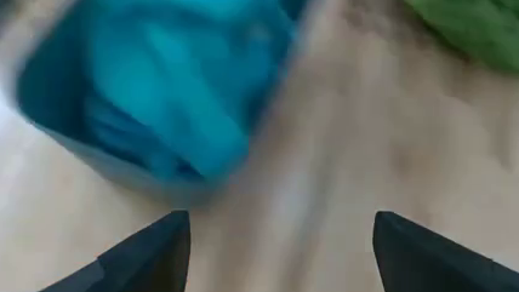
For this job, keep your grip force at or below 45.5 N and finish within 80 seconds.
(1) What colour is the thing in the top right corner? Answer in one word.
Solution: Green
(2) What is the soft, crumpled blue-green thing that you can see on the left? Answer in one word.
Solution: Cloth
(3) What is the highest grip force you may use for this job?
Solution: The highest grip force I may use is 45.5 N.
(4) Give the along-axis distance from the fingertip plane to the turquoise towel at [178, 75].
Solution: The approach-axis offset between the TCP and the turquoise towel at [178, 75] is 222 millimetres.
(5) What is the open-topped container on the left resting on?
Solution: A wooden-looking surface
